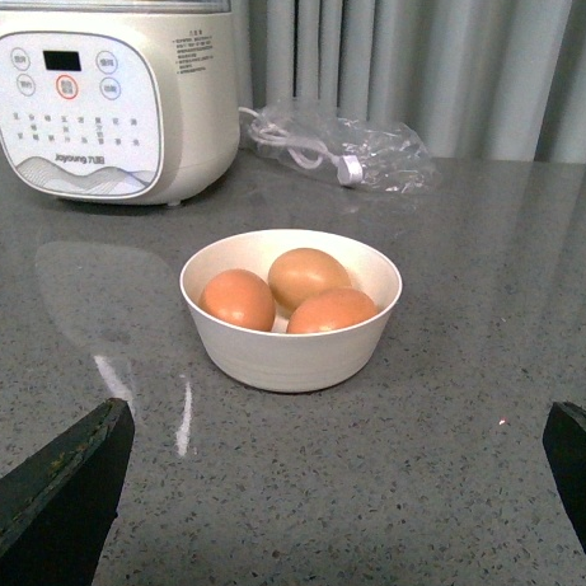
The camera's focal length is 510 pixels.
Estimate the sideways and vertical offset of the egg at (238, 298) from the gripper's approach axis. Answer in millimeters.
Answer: Left by 35mm, down by 63mm
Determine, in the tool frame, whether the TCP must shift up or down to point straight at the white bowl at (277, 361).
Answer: Down
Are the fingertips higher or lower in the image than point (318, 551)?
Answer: Higher
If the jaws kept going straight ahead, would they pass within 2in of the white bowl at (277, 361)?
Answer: No
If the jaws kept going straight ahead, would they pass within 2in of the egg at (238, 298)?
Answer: No
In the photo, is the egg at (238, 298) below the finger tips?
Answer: No
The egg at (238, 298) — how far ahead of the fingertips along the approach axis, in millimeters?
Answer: 157mm
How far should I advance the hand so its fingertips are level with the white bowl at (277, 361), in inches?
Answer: 4.6in
